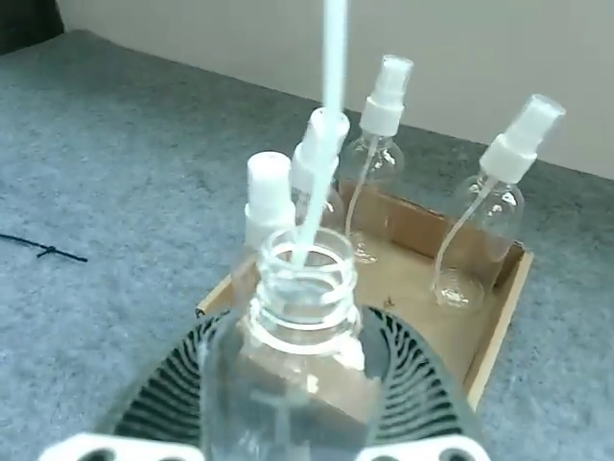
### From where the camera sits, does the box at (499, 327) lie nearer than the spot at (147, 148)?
Yes.

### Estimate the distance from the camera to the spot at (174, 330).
11.1 inches.

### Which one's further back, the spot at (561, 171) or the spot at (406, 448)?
The spot at (561, 171).

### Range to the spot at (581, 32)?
13.8 inches.

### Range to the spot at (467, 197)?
9.7 inches.

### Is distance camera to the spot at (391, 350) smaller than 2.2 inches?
No.

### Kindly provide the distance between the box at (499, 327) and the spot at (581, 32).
10.6 inches.

